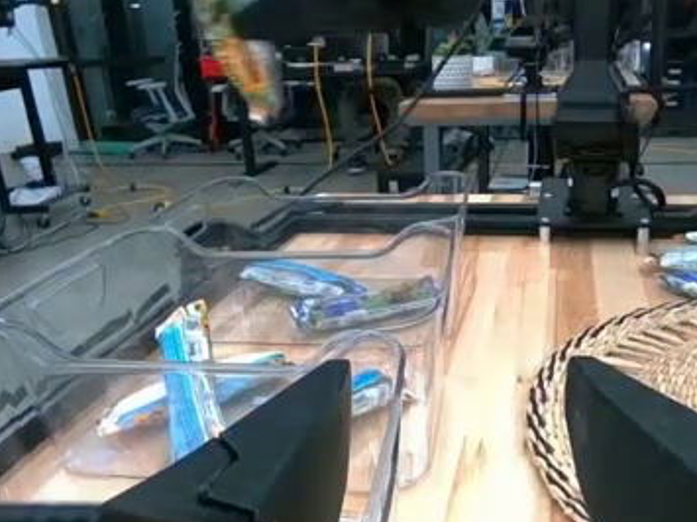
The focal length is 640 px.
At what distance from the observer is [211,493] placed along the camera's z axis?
0.207 ft

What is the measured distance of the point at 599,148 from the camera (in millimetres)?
673

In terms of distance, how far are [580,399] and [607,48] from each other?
637mm

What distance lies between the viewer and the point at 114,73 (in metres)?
5.117

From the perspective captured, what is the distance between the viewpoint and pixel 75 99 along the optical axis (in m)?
5.159

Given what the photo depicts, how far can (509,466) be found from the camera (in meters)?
0.359

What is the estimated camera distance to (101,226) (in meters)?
4.058

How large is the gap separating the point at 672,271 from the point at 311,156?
4.581m

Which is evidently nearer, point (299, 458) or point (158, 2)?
point (299, 458)

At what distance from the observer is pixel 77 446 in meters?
0.414

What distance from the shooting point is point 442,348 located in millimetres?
502

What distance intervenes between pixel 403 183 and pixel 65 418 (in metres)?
2.339

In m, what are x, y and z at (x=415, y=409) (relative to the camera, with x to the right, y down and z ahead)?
(0.045, 0.099, 0.421)

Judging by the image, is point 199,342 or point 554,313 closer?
point 199,342

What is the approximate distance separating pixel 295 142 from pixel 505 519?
487.3 centimetres

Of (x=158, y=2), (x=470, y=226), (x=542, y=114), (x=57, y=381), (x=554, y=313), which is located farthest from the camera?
(x=158, y=2)

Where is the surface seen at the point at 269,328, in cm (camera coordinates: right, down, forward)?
(-6.6, 5.9, 55.5)

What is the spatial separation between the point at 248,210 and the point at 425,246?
213 millimetres

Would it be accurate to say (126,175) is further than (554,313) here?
Yes

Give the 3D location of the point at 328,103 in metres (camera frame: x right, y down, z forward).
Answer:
(-0.124, -1.094, 4.477)

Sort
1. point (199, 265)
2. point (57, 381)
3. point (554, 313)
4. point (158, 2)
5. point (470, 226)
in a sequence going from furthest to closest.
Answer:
point (158, 2) → point (470, 226) → point (199, 265) → point (554, 313) → point (57, 381)

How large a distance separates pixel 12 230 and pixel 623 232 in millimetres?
4115

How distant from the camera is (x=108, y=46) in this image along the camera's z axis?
5.050 m
